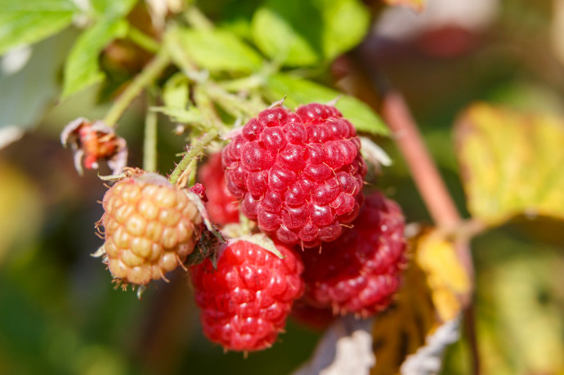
Q1. Quick check: width of the raspberry cluster at 288,216? A rough figure will do.
A1. Approximately 4 cm.

Q2. Determine whether the ripe red raspberry at 297,172 is narrower than 3 cm.
A2. Yep.

Q3. For a 3 cm opening, is the pale yellow berry at 148,228 narrow enough?
A3. Yep.

